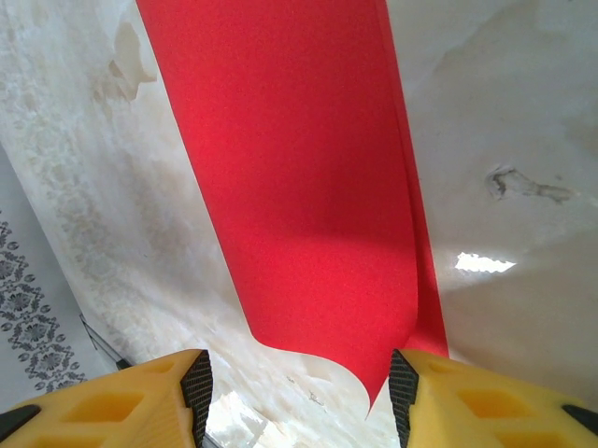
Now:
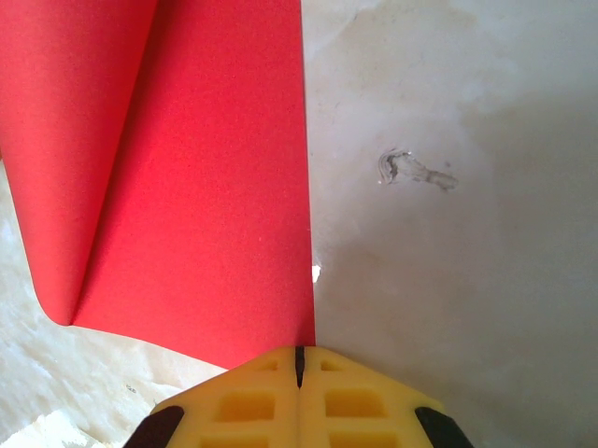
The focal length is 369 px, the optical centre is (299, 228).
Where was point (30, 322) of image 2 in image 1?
[211, 324]
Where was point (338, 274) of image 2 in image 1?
[460, 284]
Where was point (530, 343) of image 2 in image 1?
out of view
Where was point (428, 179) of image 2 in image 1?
[539, 193]
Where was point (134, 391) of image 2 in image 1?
[292, 381]
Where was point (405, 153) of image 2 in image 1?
[512, 170]
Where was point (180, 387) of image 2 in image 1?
[330, 380]
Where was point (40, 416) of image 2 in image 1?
[224, 396]
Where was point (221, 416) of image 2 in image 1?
on the gripper
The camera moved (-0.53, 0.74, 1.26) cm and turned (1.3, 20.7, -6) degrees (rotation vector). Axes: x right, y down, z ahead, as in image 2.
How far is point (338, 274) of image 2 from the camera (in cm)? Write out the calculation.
Match in image 1: (460, 284)
Lens distortion: small
Without the rotation = (460, 284) rotated by (-1.3, -20.7, 6) degrees = (312, 296)
Parallax in x = 312 - 338 = -26 px
Pixels from centre = 312 - 299 = 13 px
Depth = (focal length * move right - pixels from centre * move ahead) / parallax = (369 * (-0.53) - 13 * 1.26) / (-26) = (-195.57 - 16.38) / (-26) = -211.95 / (-26) = 8.2 cm
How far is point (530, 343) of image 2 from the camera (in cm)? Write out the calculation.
Match in image 1: out of view, so can't triangulate
Depth by eye: about 6.7 cm
